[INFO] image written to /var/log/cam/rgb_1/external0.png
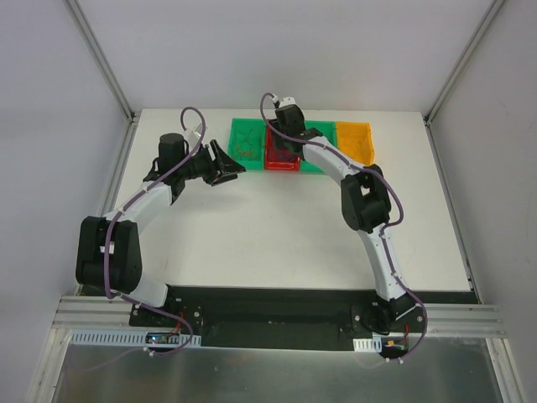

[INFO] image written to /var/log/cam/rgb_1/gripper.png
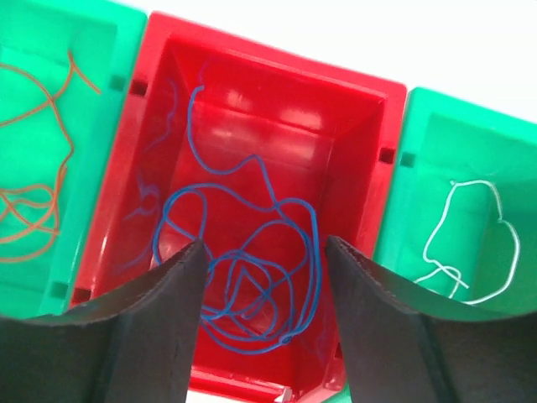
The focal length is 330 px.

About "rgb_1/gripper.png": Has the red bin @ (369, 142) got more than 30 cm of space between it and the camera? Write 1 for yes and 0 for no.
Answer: 0
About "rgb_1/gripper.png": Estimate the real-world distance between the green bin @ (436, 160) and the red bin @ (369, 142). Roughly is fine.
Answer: approx. 7 cm
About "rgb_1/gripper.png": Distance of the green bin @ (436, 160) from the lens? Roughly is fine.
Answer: approx. 20 cm
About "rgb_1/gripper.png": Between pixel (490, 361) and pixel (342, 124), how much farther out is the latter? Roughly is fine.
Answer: approx. 14 cm
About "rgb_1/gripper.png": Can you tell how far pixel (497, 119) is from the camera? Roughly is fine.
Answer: approx. 15 cm
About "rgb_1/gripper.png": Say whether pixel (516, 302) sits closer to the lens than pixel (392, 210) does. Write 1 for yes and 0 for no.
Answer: 0
